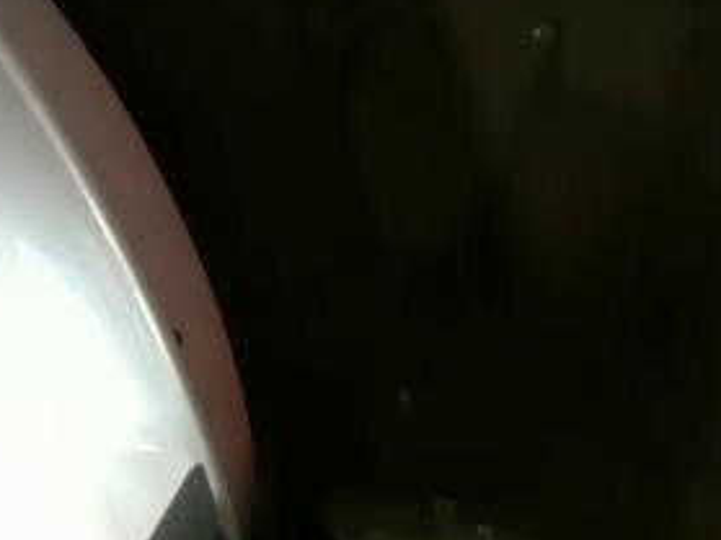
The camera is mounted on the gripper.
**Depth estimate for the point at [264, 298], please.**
4 inches

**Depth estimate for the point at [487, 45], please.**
3 inches

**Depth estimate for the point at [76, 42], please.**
3 inches

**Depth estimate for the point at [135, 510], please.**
4 inches

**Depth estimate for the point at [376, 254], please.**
3 inches

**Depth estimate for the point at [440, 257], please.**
3 inches

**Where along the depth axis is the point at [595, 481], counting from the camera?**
3 inches

